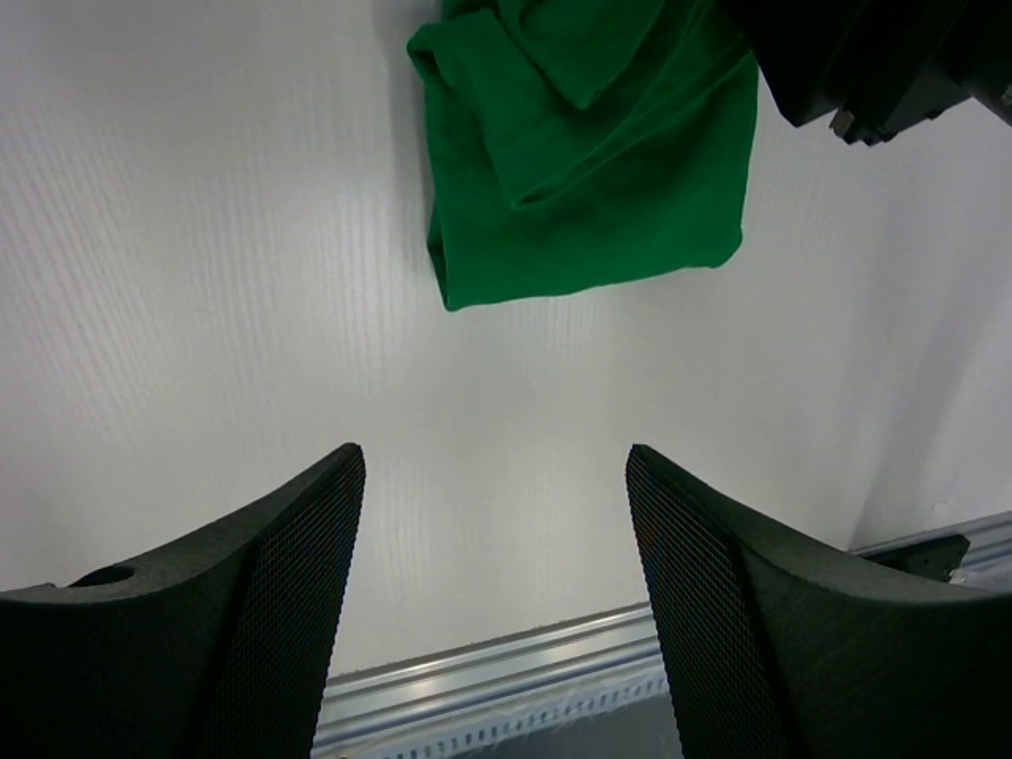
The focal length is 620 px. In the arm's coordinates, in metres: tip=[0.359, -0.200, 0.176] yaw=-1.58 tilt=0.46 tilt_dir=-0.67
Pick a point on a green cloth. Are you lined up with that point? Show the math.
Green cloth: at (592, 122)
Going straight down, the gripper lands at: (392, 255)
Gap right in the image ~ 0.068 m
Gap up in the image ~ 0.062 m
Image right, in the arm's axes = (cos(yaw), sin(yaw)) = (cos(-1.58), sin(-1.58)) = (-0.009, -1.000)
Image up, in the arm's axes = (-sin(yaw), cos(yaw)) = (1.000, -0.009)
Move = gap right * image right + gap up * image up = 0.068 * (-0.009, -1.000) + 0.062 * (1.000, -0.009) = (0.061, -0.069) m
Goal = tip + move = (0.359, -0.200) + (0.061, -0.069) = (0.420, -0.269) m
Distance to move = sqrt(0.061**2 + (-0.069)**2) = 0.092 m
Lined up (within 0.02 m)? 0.092 >= 0.02, so no
